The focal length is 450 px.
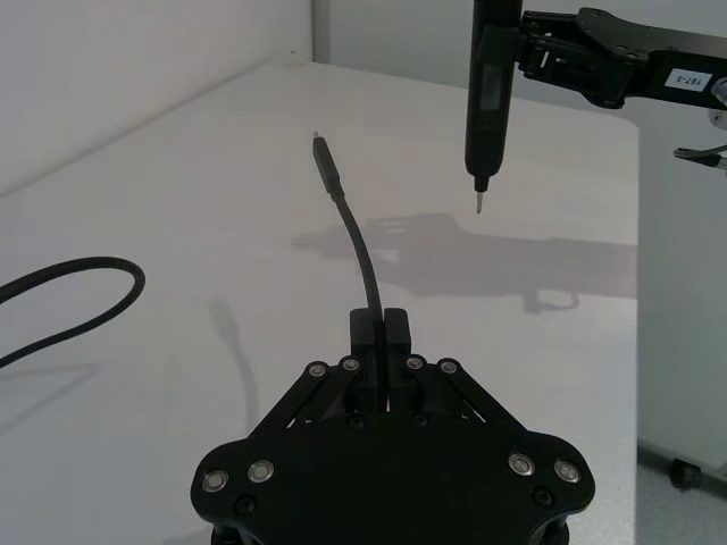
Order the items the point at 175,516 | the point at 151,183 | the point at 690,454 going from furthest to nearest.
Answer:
the point at 690,454 → the point at 151,183 → the point at 175,516

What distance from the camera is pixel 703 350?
70.3 cm

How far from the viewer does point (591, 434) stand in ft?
0.75

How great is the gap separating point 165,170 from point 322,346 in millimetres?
272

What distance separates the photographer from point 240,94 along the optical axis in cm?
58.6

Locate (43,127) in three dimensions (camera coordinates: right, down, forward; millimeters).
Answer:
(-295, -136, 410)

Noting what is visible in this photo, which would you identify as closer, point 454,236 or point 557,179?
point 454,236

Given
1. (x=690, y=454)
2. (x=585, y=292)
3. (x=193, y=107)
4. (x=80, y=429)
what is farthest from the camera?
(x=690, y=454)

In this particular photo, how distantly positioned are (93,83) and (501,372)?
1.536 feet

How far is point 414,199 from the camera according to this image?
1.288 ft

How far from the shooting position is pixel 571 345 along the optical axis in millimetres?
272

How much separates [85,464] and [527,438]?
0.694 feet

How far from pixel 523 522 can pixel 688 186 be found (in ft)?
2.24

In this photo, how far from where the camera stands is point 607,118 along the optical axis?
1.738 feet

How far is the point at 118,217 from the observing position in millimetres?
372

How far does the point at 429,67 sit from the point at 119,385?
0.61 meters

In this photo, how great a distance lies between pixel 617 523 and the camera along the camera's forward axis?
0.647 feet

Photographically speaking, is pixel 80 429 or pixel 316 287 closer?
pixel 80 429

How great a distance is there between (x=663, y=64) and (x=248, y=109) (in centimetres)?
44.3

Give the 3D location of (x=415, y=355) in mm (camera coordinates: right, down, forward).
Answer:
(18, 28, 152)

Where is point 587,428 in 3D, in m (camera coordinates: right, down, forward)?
(0.118, 0.081, 0.232)

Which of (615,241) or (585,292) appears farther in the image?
(615,241)

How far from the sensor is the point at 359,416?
113 mm
